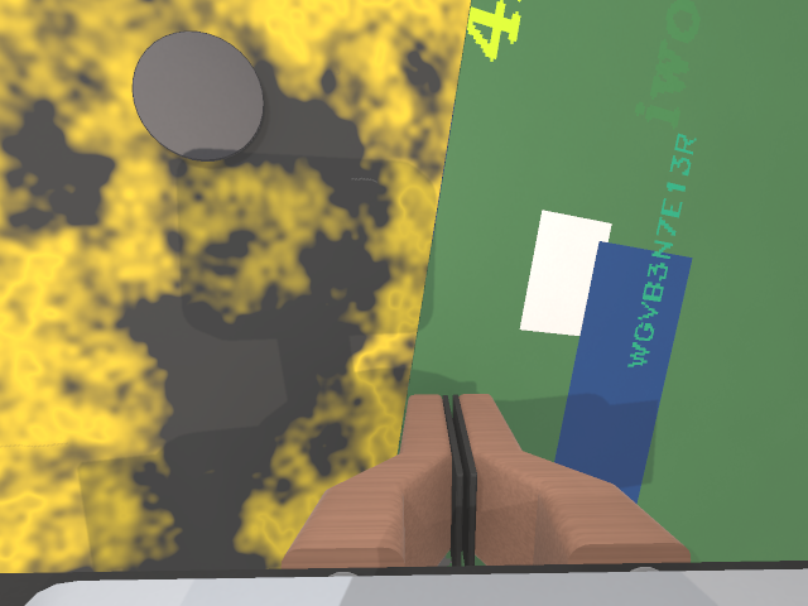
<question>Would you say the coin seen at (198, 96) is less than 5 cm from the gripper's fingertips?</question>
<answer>nope</answer>
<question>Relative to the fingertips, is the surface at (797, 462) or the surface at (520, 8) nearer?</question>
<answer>Of the surface at (797, 462) and the surface at (520, 8), the fingers are closer to the surface at (520, 8).</answer>
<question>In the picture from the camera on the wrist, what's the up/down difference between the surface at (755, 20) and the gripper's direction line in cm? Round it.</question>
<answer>The gripper-frame vertical offset from the gripper line to the surface at (755, 20) comes out to 9 cm up.</answer>
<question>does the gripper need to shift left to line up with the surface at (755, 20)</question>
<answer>nope</answer>
